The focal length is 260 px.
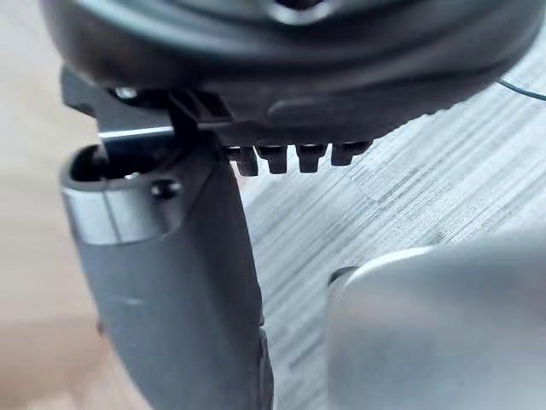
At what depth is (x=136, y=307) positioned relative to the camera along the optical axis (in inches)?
2.12

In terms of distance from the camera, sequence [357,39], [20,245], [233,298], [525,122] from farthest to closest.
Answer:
[525,122] → [20,245] → [233,298] → [357,39]

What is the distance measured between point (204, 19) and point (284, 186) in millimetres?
622

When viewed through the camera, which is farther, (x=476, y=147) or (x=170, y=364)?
(x=476, y=147)

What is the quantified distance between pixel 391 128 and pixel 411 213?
21.01 inches

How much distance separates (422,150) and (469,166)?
0.301ft

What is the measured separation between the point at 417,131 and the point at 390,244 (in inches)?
10.19

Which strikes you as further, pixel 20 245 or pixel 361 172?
pixel 361 172

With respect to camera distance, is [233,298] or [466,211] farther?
[466,211]

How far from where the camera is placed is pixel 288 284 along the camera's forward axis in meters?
0.601

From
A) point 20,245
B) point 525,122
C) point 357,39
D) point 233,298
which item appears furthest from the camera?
point 525,122

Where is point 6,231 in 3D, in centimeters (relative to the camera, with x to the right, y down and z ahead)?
(-35.2, 2.9, 32.6)

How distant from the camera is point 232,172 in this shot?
3.22 inches

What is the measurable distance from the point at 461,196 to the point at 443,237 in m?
0.088

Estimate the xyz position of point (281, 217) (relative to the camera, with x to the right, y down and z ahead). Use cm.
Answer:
(0.5, 2.3, 64.6)

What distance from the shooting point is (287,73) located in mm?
46

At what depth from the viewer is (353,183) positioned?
0.600m

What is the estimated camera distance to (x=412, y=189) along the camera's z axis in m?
0.553

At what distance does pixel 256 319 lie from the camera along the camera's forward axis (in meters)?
0.086

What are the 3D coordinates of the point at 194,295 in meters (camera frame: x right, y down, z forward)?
(-0.019, 0.019, 0.058)

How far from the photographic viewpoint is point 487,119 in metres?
0.526

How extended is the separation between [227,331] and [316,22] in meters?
0.069

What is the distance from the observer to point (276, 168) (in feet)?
0.482
